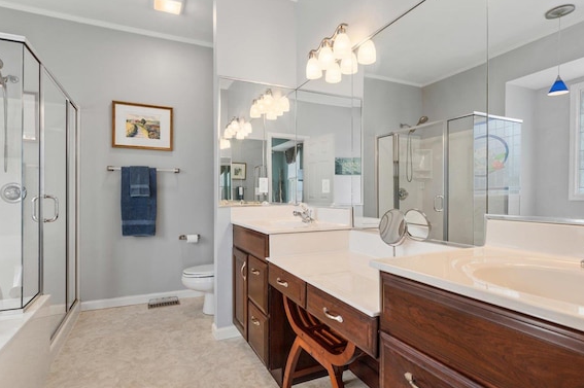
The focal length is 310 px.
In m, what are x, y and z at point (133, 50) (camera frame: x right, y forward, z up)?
(-1.58, 3.10, 1.43)

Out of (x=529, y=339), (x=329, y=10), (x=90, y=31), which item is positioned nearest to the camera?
(x=529, y=339)

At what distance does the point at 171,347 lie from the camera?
2.22m

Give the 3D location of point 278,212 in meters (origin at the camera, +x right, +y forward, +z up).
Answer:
(-0.11, 2.59, -0.16)

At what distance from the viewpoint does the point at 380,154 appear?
1.72 metres

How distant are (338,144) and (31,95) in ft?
6.81

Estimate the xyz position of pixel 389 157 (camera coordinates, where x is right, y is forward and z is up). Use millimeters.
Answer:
(529, 1666, 194)

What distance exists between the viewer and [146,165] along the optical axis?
3143 mm

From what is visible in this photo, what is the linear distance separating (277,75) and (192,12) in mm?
1053

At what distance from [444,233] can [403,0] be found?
3.95ft

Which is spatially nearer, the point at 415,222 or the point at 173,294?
the point at 415,222

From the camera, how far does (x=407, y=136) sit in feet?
5.06

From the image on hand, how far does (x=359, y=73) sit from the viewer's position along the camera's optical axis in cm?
189

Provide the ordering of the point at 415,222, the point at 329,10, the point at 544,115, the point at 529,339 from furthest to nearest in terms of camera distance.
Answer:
the point at 329,10
the point at 415,222
the point at 544,115
the point at 529,339

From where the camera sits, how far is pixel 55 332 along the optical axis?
218cm

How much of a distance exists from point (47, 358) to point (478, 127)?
8.75 feet

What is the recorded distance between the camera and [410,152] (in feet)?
5.01

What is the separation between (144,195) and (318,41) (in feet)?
6.93

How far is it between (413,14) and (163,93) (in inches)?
100

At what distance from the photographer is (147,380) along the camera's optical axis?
72.2 inches

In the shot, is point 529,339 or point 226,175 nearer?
point 529,339

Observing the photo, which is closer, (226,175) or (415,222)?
(415,222)

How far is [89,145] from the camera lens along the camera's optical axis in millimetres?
2953
